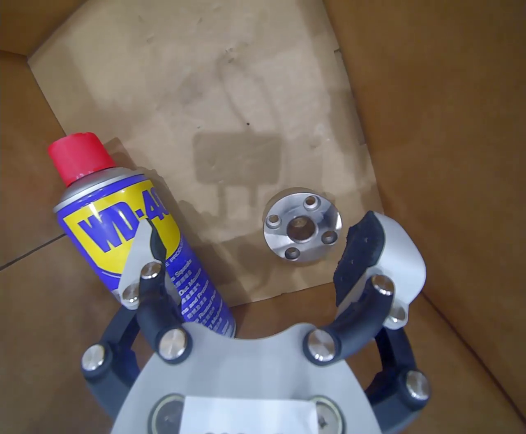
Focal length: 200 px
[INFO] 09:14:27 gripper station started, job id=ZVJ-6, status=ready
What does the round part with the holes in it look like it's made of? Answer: It seems to be made of shiny, silvery metal.
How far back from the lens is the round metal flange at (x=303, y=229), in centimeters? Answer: I'd say 14.9 centimetres.
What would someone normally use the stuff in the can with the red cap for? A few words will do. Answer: Lubricating and loosening stuck parts
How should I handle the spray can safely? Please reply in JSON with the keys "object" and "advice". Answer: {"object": "spray can", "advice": "Hold it firmly around the body without crushing or puncturing it, and keep it away from heat and flames."}
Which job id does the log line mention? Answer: The job id in the log line is ZVJ-6.
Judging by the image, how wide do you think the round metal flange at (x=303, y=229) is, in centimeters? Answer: Something like 5.6 centimetres.
